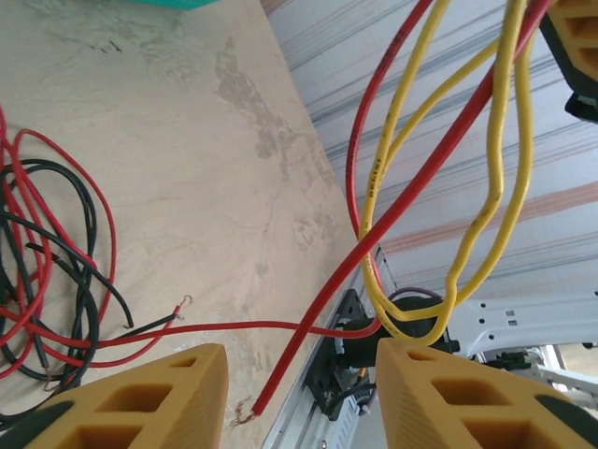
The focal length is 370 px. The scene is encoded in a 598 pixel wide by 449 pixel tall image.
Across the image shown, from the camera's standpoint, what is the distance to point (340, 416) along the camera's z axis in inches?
17.97

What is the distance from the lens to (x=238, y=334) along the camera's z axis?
348mm

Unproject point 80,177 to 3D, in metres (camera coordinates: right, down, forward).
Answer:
(-0.153, -0.032, 0.258)

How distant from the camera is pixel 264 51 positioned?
571 mm

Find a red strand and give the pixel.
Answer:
(439, 154)

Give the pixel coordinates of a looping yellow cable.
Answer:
(501, 86)

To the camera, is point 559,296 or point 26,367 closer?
point 26,367

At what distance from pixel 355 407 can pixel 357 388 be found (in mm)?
48

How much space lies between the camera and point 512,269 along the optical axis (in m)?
0.69

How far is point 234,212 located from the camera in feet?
1.29

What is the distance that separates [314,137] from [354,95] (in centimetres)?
12.1

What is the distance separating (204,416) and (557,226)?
74.4cm

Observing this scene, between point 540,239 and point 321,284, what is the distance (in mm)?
437

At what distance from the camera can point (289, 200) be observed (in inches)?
19.79

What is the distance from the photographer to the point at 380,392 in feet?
0.30

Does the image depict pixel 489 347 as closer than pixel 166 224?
No

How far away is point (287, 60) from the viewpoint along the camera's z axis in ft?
2.29

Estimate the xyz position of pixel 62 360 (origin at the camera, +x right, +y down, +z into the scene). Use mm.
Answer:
(-134, 79, 206)
